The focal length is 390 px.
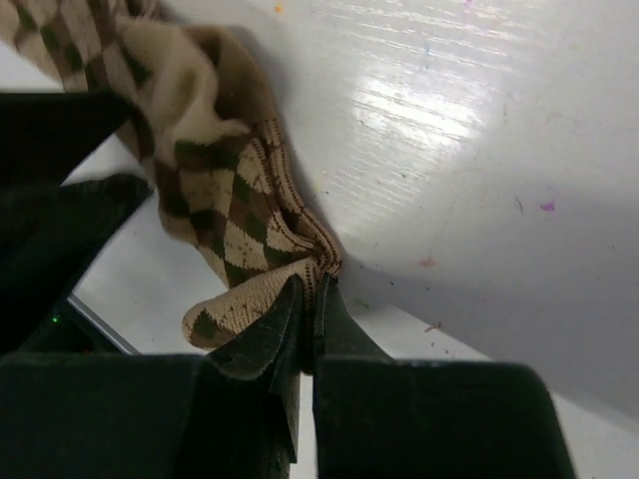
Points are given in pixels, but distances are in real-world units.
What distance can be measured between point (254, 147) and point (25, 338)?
0.109 m

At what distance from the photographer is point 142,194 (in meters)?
0.141

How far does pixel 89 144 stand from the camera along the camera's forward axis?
0.570 ft

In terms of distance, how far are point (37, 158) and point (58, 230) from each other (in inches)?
2.36

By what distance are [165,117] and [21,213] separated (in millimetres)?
57

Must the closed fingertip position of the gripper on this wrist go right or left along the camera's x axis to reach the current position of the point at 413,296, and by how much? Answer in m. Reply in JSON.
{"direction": "right", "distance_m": 0.036}

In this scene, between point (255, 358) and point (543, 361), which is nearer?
point (255, 358)

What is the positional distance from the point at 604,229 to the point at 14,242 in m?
0.172

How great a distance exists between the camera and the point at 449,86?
0.331ft

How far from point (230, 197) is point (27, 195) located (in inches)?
2.56

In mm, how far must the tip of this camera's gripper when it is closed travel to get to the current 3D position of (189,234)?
68

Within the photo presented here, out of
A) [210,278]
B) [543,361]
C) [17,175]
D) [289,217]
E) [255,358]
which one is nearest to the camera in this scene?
[255,358]

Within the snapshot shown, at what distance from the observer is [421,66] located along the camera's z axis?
10.3 centimetres

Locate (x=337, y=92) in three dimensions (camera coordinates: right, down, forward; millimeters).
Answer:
(3, -45, 121)

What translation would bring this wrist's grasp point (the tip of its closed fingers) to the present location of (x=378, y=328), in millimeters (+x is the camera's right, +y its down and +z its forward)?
(26, 18, 9)

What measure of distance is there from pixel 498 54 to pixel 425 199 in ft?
0.143

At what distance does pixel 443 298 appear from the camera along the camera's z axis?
0.133 m

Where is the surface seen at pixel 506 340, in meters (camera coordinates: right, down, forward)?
(0.058, 0.033, 0.126)

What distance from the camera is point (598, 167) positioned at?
0.090 meters

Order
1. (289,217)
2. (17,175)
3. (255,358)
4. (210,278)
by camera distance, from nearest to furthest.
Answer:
1. (255,358)
2. (289,217)
3. (17,175)
4. (210,278)

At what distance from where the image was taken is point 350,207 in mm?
138

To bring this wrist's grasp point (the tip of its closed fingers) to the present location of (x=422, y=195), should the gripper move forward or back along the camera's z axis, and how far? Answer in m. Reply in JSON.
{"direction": "back", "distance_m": 0.029}

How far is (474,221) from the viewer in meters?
0.114

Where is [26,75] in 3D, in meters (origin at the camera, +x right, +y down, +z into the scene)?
(-0.187, -0.101, 0.241)

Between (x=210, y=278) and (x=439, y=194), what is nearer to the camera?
(x=439, y=194)

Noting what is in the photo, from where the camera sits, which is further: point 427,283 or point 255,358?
point 427,283

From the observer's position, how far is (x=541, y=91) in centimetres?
9.0
